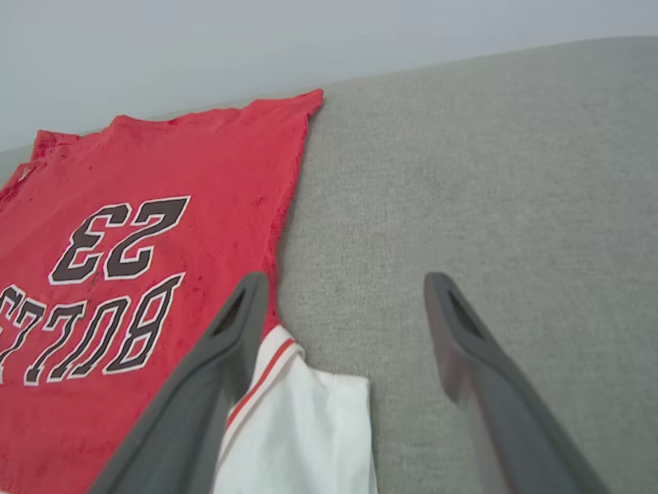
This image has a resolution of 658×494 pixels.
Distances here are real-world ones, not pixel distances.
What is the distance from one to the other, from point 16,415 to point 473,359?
272 millimetres

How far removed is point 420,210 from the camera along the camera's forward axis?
261mm

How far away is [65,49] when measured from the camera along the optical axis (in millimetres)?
614

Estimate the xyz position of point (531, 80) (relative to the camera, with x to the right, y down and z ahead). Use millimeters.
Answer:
(180, -148, 350)

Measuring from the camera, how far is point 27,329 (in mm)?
267

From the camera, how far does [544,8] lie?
522 millimetres

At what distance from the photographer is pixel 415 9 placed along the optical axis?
53.8 centimetres

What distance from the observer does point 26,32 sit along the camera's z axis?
0.600 metres

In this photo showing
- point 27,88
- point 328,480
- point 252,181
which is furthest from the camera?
point 27,88

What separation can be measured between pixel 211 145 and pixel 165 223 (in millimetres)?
108

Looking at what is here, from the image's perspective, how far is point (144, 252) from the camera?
29.0cm

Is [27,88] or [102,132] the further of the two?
[27,88]

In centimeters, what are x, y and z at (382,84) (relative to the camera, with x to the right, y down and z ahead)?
(5.4, -16.5, 40.6)

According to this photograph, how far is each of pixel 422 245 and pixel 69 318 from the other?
23.6cm

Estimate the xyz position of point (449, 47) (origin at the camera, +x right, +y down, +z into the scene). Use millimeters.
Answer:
(172, -286, 571)

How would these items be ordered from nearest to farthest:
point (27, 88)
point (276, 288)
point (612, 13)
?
1. point (276, 288)
2. point (612, 13)
3. point (27, 88)

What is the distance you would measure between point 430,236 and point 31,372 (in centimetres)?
26.1

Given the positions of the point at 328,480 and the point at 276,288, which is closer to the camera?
the point at 328,480

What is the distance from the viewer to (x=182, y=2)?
552 mm

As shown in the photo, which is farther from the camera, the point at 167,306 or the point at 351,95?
the point at 351,95

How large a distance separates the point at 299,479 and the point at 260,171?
0.758 feet

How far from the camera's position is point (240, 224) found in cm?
28.6

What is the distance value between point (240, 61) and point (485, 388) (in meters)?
0.636
